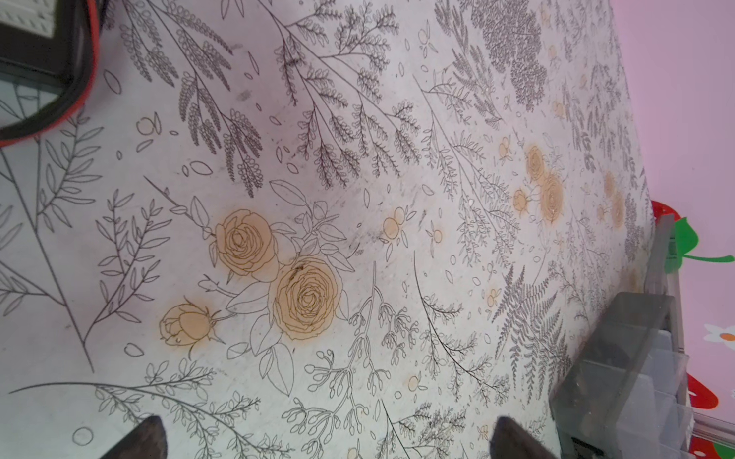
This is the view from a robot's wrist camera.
Measured from the camera, the spot at column 319, row 276 is 6.7 in away.
Measured from the camera, the spot at column 51, row 25 is 3.6 in away.
Measured from the camera, the spot at column 177, row 444 is 4.9 in away.
Measured from the camera, the spot at column 395, row 440 is 8.0 in away.
Measured from the camera, the spot at column 196, row 320 is 5.1 in away.
